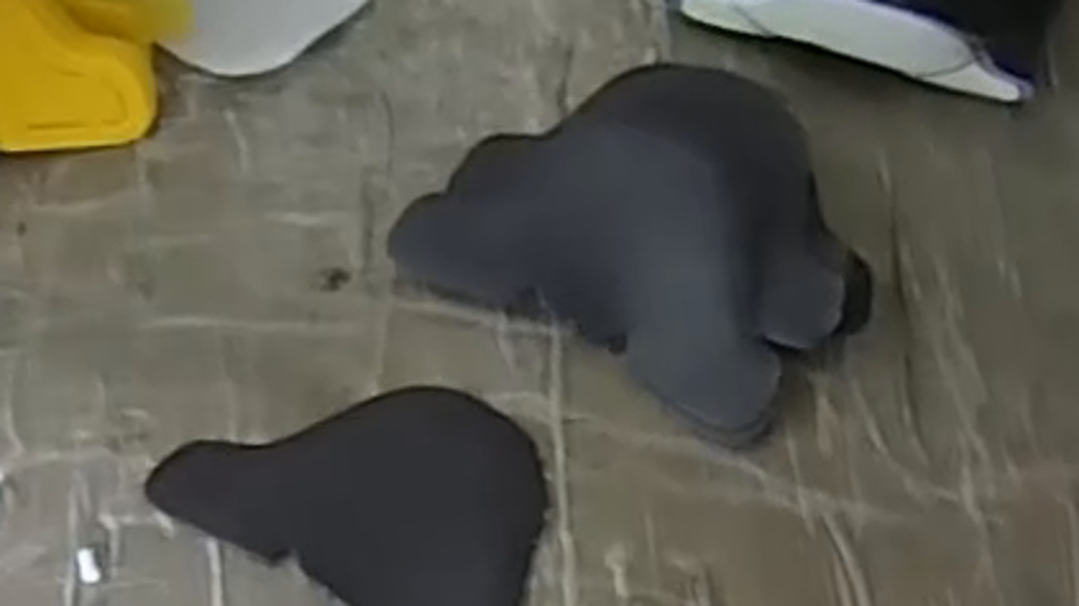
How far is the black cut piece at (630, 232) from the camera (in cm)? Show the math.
Edge pixels: (480, 141), (858, 332)
Real span ≈ 14.8 cm
Apparent span = √((858 - 480)² + (332 - 141)²) = 424 px
Focal length ≈ 1450 px
Depth = focal length × real span / apparent span = 1450 × 14.8 / 424 = 50.6 cm
